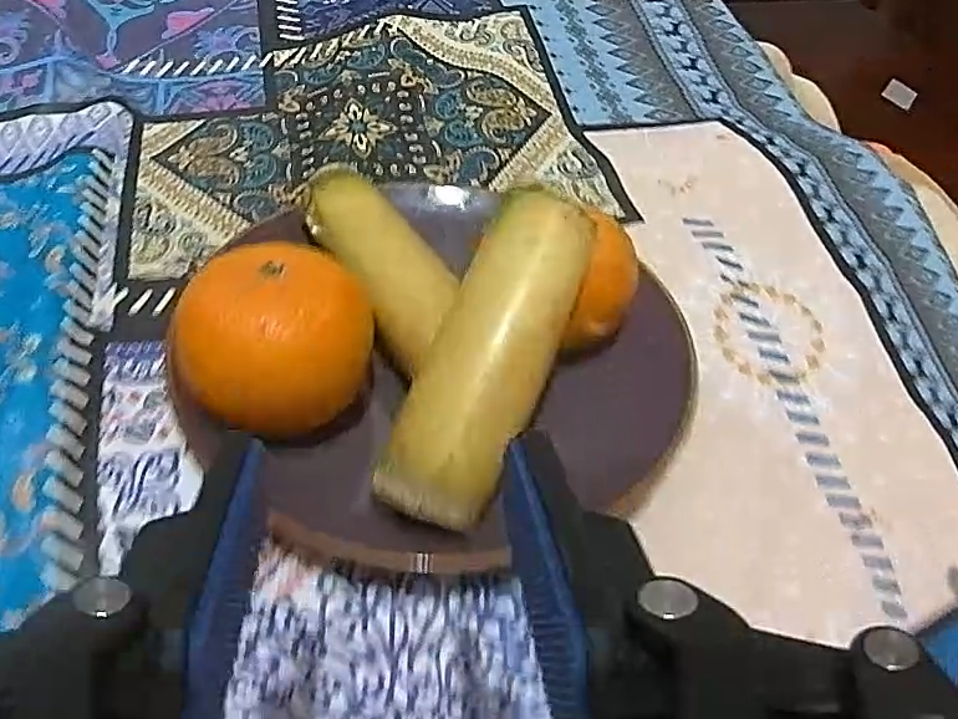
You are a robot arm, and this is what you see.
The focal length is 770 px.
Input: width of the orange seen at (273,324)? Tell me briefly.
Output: I'd say 6.5 cm.
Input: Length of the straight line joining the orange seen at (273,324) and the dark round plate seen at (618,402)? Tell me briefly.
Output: They're about 12.8 cm apart.
